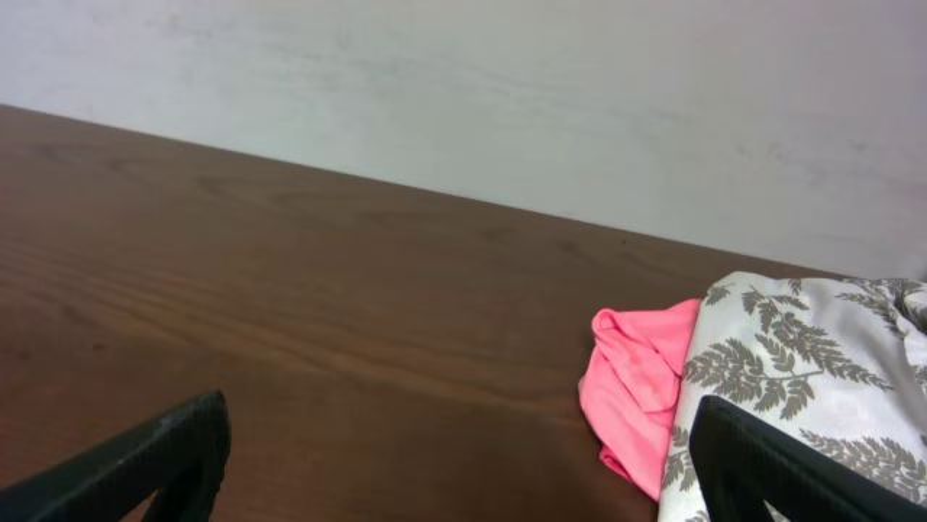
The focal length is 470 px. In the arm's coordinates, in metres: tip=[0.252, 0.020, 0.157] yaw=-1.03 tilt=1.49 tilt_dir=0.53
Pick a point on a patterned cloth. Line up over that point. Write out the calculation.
Patterned cloth: at (808, 348)
Spot straight below the gripper: below the picture
Gap right in the picture ~ 0.241 m
Gap up in the picture ~ 0.172 m
Picture right, in the arm's axes = (cos(yaw), sin(yaw)) = (cos(-1.03), sin(-1.03)) = (0.515, -0.857)
Picture up, in the arm's axes = (-sin(yaw), cos(yaw)) = (0.857, 0.515)
Move = gap right * picture right + gap up * picture up = 0.241 * (0.515, -0.857) + 0.172 * (0.857, 0.515) = (0.272, -0.118) m
Target = tip + move = (0.252, 0.020) + (0.272, -0.118) = (0.524, -0.098) m
Length of the move = sqrt(0.272**2 + (-0.118)**2) = 0.296 m
Lined up before moving (within 0.02 m)? 0.296 >= 0.02, so no
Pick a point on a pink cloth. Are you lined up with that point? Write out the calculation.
Pink cloth: at (629, 384)
Spot straight below the gripper: below the picture
Gap right in the picture ~ 0.130 m
Gap up in the picture ~ 0.167 m
Picture right, in the arm's axes = (cos(yaw), sin(yaw)) = (cos(-1.03), sin(-1.03)) = (0.515, -0.857)
Picture up, in the arm's axes = (-sin(yaw), cos(yaw)) = (0.857, 0.515)
Move = gap right * picture right + gap up * picture up = 0.130 * (0.515, -0.857) + 0.167 * (0.857, 0.515) = (0.210, -0.025) m
Target = tip + move = (0.252, 0.020) + (0.210, -0.025) = (0.462, -0.005) m
Length of the move = sqrt(0.210**2 + (-0.025)**2) = 0.211 m
Lined up (within 0.02 m)? 0.211 >= 0.02, so no
